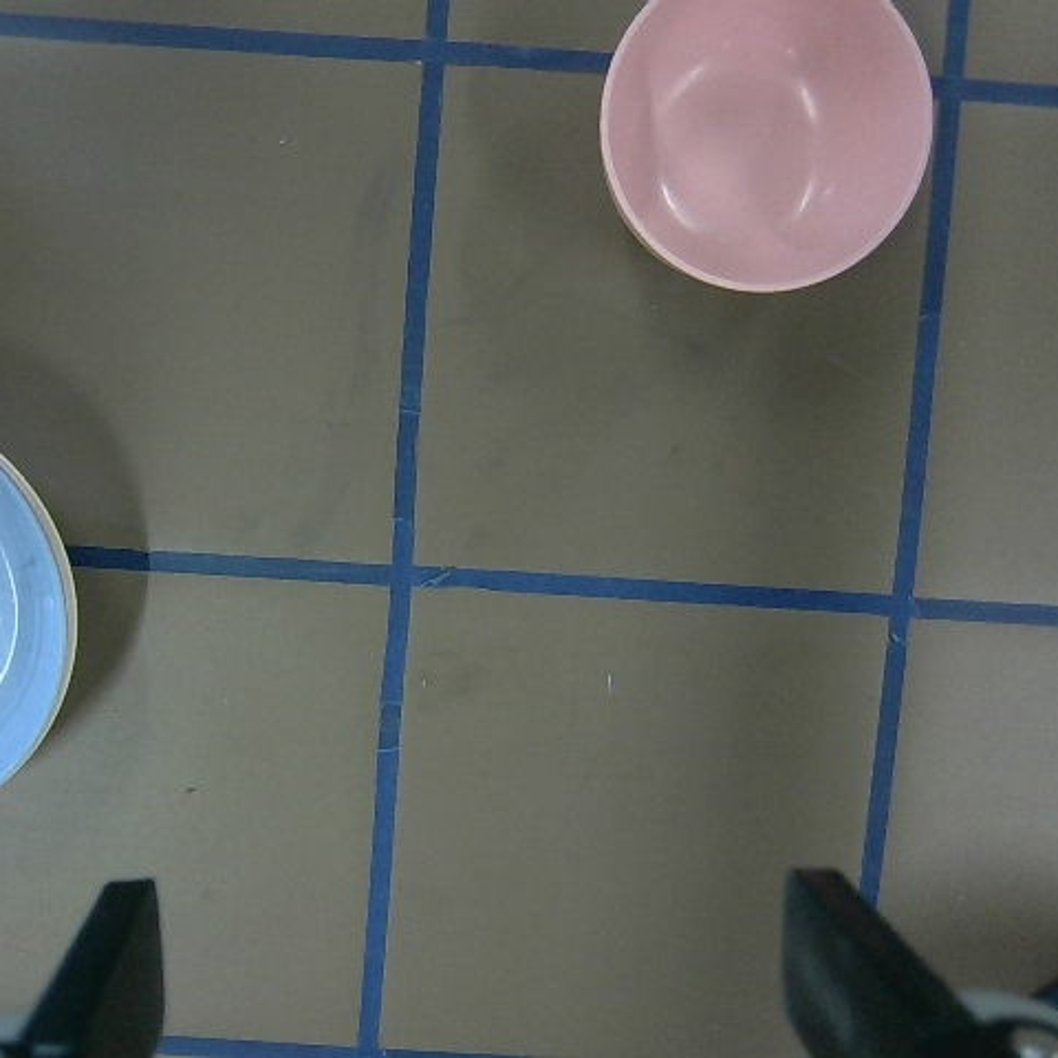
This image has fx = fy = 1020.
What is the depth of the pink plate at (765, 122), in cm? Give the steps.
Real size ≈ 13.4 cm
Opposite edges: (602, 145), (929, 145)
Size in the image = 929 - 602 = 327 px
Distance = focal length × real size / size in the image = 1020 × 13.4 / 327 = 41.8 cm
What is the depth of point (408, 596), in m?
0.486
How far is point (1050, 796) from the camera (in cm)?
49.8
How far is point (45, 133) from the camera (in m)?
0.467
